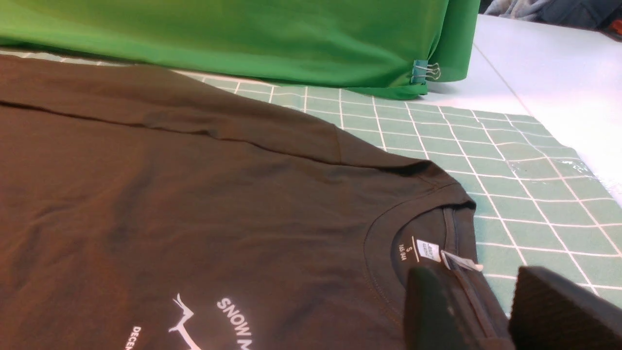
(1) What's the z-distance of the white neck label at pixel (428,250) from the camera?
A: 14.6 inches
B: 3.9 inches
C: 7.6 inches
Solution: A
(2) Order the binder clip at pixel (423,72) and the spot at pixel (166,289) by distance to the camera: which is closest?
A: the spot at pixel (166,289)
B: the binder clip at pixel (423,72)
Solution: A
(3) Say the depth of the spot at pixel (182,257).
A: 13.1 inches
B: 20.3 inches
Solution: A
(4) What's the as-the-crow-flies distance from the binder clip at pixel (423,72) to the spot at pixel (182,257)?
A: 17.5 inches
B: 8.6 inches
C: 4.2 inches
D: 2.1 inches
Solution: A
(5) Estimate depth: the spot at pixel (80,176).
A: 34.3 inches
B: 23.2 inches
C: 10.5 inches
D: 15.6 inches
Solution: D
